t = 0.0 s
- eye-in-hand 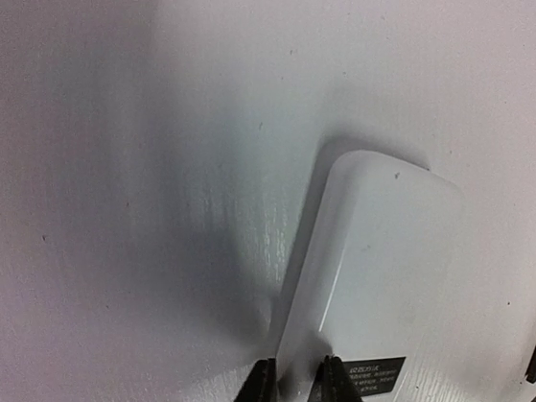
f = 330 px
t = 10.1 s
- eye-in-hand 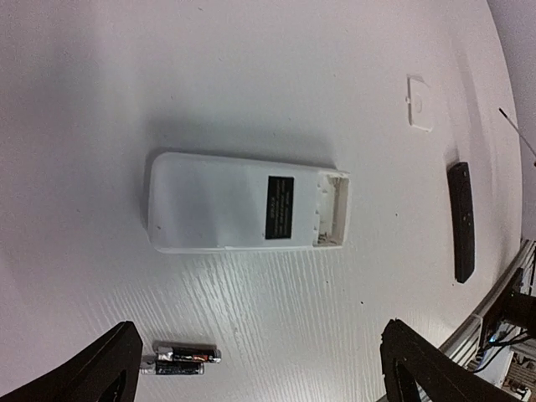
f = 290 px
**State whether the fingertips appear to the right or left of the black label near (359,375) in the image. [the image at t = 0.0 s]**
Left.

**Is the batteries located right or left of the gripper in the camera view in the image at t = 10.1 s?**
Left.

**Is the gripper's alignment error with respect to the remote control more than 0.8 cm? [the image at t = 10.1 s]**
Yes.

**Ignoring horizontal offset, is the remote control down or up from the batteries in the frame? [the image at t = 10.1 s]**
Up.

